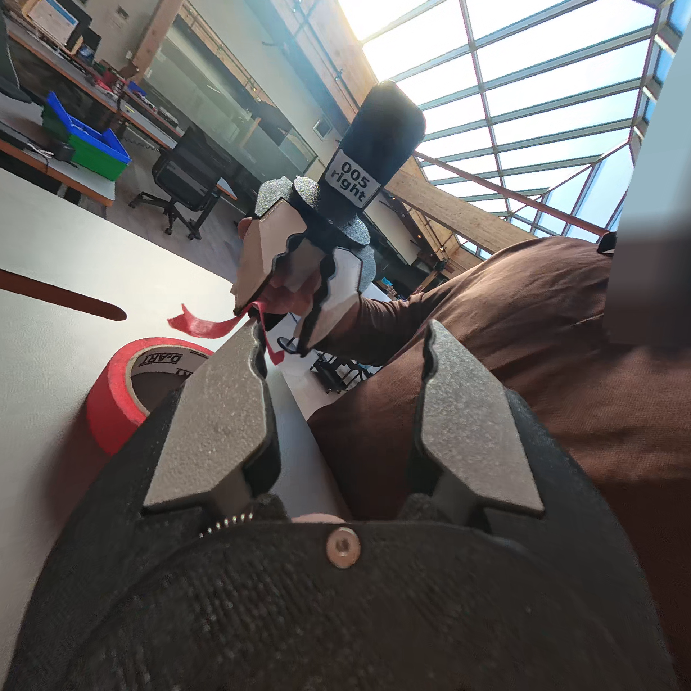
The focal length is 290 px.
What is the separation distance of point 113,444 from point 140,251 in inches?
9.98

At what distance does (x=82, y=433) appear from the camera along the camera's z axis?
14.4 centimetres

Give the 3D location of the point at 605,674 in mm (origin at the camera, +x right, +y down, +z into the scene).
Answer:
(34, 43, 38)

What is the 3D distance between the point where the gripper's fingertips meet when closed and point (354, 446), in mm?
160

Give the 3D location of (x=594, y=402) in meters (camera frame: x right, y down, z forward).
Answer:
(0.170, 0.039, 0.198)

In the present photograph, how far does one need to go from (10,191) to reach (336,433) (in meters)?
0.349

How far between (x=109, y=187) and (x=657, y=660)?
1.759 meters

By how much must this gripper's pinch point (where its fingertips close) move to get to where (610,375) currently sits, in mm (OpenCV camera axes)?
(186, 36, 50)

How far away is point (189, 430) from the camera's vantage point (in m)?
0.076

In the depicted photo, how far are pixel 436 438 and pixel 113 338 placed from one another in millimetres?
226

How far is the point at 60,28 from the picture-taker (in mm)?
2537

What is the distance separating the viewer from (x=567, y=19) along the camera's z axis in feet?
14.012

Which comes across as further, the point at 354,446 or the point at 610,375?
the point at 354,446

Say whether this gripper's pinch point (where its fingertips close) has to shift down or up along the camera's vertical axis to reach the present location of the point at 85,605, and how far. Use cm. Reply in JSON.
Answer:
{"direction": "down", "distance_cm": 5.7}

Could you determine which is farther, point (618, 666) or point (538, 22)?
point (538, 22)

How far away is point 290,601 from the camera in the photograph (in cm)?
4.4

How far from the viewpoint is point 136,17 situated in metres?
4.397

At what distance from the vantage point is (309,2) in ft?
15.752

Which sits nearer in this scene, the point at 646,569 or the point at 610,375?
the point at 646,569

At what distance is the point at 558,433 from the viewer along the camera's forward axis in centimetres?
19.8

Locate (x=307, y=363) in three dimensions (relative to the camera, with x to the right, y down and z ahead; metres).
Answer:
(-0.405, 0.192, 3.125)

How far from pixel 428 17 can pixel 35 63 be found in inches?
221.51

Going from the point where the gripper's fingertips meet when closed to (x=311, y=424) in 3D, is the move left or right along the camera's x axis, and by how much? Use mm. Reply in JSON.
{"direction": "left", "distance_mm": 37}

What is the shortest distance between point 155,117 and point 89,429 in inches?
225.01

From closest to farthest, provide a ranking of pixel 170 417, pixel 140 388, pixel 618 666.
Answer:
pixel 618 666, pixel 170 417, pixel 140 388

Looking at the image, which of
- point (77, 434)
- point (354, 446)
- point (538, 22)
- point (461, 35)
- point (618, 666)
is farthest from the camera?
point (461, 35)

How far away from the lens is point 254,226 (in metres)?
0.165
